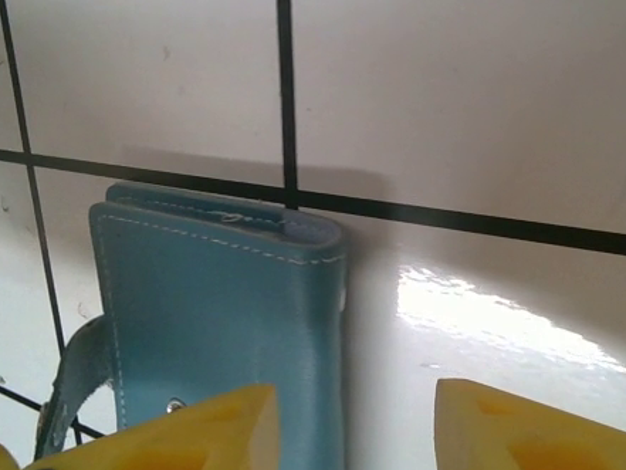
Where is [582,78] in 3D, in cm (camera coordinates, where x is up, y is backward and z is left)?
(2.7, -9.1, -4.6)

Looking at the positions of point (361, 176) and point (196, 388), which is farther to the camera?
point (196, 388)

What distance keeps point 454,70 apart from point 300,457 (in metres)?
0.089

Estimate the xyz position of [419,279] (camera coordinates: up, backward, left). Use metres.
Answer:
(-0.009, -0.120, -0.023)

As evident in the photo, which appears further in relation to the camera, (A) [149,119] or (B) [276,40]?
(A) [149,119]

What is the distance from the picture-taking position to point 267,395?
8.7 cm

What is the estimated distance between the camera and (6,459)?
11.3 cm

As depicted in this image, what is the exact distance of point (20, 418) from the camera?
23.7 centimetres

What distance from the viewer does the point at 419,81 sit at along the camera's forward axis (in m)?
0.107

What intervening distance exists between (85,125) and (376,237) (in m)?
0.093

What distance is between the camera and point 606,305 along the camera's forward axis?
0.332 feet

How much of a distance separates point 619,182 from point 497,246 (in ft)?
0.083

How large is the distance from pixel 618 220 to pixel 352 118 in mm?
55

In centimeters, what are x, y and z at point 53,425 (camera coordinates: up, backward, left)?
(-4.4, -13.6, 6.1)

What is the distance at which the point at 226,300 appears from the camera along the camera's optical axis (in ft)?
0.410

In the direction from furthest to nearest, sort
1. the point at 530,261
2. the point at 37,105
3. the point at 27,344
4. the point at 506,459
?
the point at 27,344 > the point at 37,105 > the point at 530,261 > the point at 506,459

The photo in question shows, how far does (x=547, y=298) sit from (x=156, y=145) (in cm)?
10.3

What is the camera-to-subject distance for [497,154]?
0.103m

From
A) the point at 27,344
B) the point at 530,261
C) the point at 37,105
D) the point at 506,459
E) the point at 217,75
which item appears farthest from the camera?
the point at 27,344

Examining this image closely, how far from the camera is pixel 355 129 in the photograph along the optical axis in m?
0.117

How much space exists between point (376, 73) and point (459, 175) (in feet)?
0.086

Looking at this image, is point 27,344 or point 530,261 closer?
point 530,261

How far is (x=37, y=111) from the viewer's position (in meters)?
0.171
